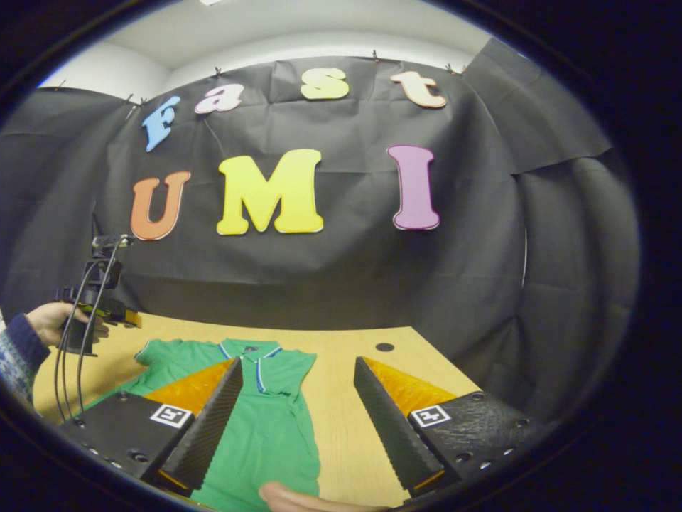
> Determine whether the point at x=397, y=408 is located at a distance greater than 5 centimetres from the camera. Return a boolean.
True
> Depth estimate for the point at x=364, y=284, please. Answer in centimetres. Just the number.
70.3
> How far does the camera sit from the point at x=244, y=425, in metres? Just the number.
0.251
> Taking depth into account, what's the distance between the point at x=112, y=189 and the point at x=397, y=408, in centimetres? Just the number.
121.5
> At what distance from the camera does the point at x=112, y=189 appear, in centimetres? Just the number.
58.4
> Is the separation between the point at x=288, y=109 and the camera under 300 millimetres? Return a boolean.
False
